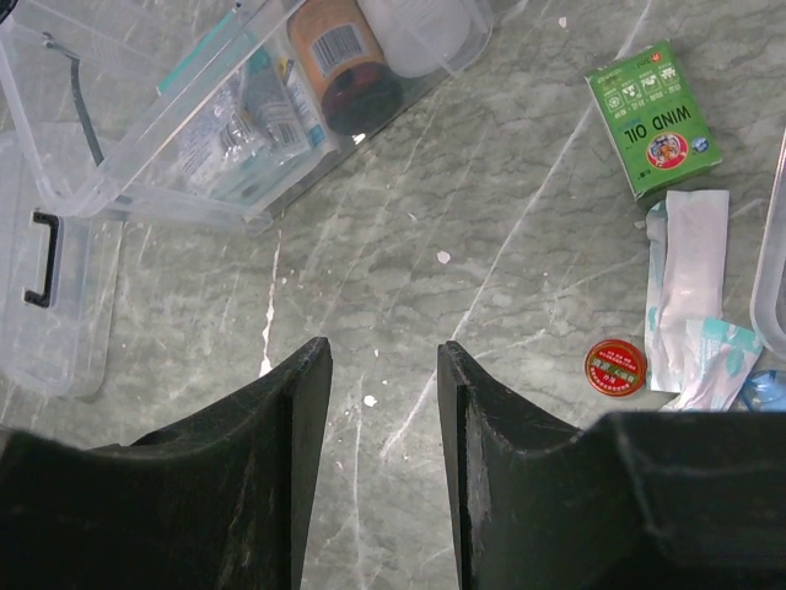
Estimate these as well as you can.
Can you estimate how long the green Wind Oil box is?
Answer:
5.8 cm
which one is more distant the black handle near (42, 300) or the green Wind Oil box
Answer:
the black handle
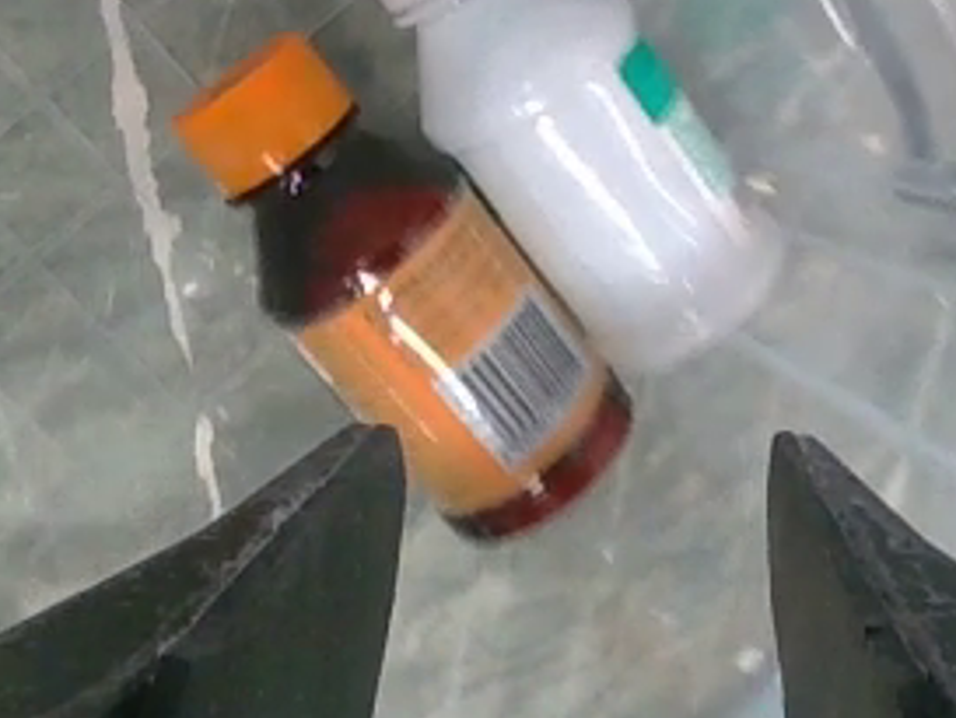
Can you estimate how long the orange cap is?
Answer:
2.7 cm
